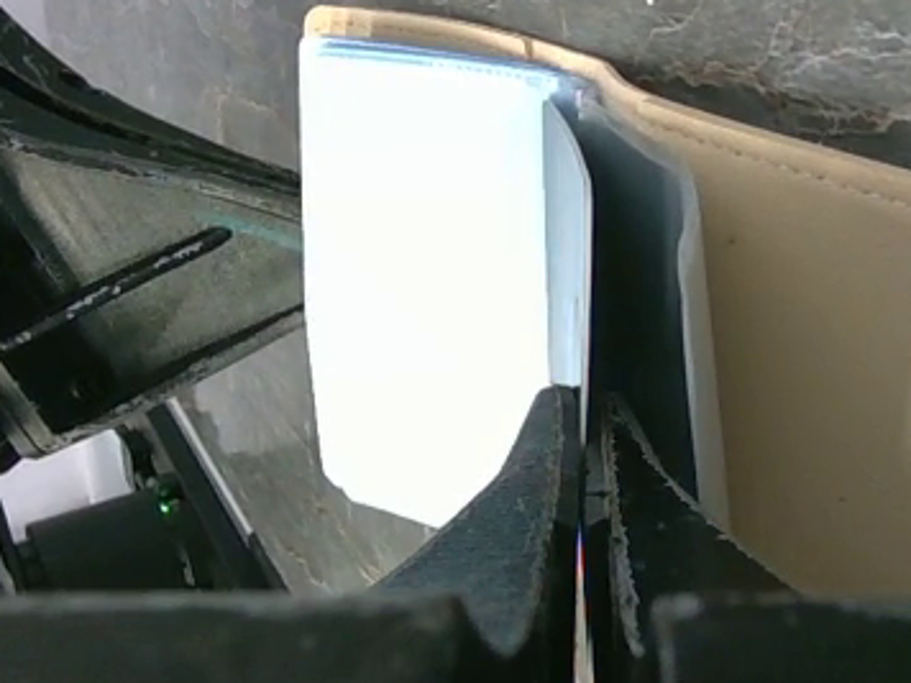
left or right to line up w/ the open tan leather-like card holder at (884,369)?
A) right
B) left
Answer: A) right
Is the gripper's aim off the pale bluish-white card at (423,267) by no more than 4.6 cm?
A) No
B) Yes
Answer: B) Yes
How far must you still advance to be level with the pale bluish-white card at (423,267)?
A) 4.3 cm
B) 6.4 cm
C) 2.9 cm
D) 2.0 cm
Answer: A) 4.3 cm
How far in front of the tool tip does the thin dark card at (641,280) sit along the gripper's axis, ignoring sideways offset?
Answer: 1.4 cm.
